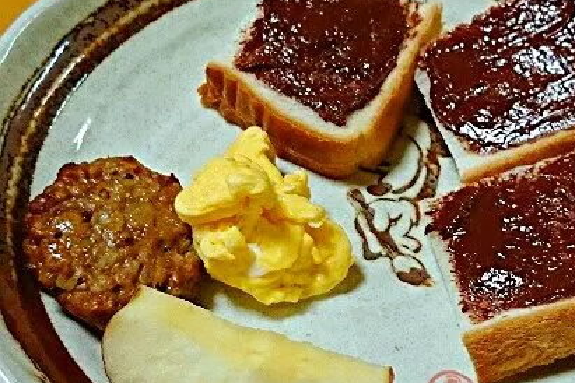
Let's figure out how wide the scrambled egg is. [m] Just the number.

0.048

